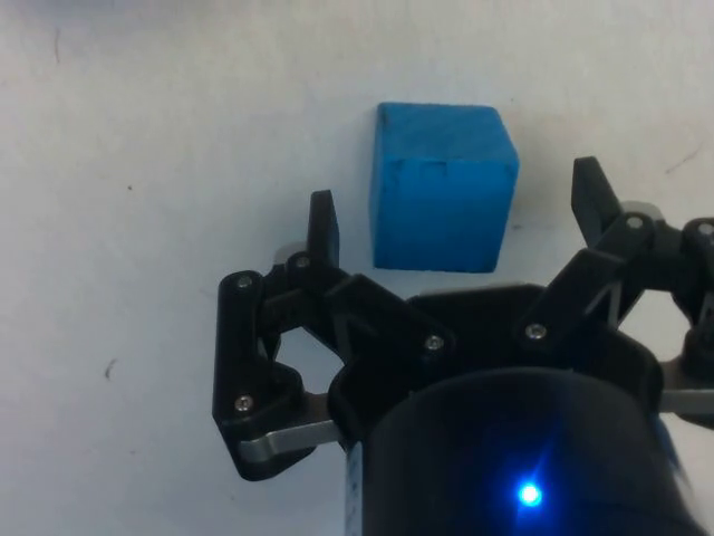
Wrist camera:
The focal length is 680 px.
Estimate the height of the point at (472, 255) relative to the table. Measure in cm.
5.1 centimetres
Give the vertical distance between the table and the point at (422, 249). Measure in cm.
5.1 centimetres
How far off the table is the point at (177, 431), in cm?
0.0 centimetres
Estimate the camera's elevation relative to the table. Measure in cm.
26.4 centimetres
